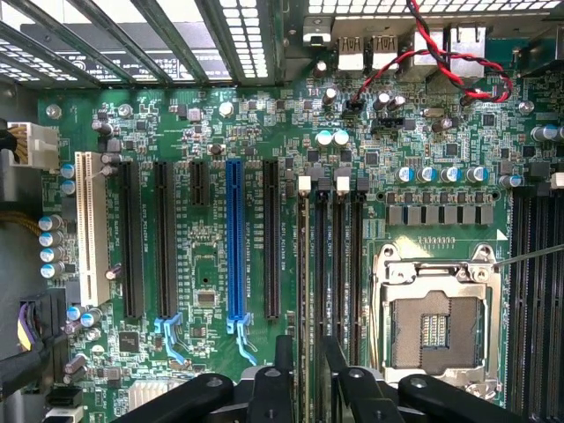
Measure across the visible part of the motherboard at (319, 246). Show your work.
Real size ~ 27.0 cm
Edges: (49, 249), (510, 245)
Size in pixels = sqrt((510 - 49)**2 + (249 - 245)**2) = 461 px
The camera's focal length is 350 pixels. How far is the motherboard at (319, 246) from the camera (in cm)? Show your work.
Distance = focal length * real size / size in pixels = 350 * 27.0 / 461 = 20.5 cm
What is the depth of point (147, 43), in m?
0.199
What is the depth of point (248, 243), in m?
0.205
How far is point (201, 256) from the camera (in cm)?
20.6
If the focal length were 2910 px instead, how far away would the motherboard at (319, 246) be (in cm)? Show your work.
Distance = focal length * real size / size in pixels = 2910 * 27.0 / 461 = 170.4 cm
